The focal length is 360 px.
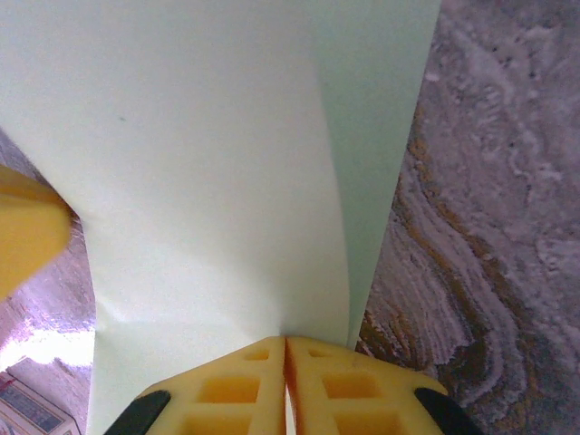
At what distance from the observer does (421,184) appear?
0.200 feet

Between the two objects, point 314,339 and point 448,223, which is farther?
point 314,339

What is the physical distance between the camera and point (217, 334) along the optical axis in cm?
10.5

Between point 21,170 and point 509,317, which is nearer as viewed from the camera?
point 509,317

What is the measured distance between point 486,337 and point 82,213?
4.75 inches

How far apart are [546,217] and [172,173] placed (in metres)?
0.079

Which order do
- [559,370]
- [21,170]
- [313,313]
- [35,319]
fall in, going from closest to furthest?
[559,370] < [313,313] < [21,170] < [35,319]

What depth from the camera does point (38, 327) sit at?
0.602ft

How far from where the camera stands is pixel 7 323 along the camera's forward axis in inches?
8.13

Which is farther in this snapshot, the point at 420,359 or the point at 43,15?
the point at 43,15

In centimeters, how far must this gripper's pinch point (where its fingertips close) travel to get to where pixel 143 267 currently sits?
5.5

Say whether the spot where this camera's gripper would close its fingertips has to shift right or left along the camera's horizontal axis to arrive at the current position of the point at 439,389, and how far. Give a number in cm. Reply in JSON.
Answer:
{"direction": "right", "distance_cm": 2.6}

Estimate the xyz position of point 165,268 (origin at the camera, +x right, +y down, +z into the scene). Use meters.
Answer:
(-0.038, 0.015, 0.106)

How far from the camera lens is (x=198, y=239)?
94 mm

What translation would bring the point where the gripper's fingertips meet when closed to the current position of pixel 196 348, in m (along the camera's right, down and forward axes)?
(-0.032, 0.007, 0.020)

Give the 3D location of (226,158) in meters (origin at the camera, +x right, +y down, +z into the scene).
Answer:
(-0.015, -0.013, 0.080)

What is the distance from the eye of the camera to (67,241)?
0.117 metres

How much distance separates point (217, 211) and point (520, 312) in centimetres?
6.6

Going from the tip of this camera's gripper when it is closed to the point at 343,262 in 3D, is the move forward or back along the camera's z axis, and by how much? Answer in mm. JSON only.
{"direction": "back", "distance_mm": 19}

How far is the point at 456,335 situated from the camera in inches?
2.66

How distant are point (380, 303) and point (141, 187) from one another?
70 millimetres

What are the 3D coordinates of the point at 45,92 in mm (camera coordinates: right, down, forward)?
(-74, -38, 106)

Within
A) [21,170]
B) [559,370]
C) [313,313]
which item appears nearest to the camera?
[559,370]

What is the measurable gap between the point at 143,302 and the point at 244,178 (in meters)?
0.068

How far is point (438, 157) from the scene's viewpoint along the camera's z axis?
58mm

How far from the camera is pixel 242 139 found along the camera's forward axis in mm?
76

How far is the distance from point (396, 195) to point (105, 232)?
0.095 metres
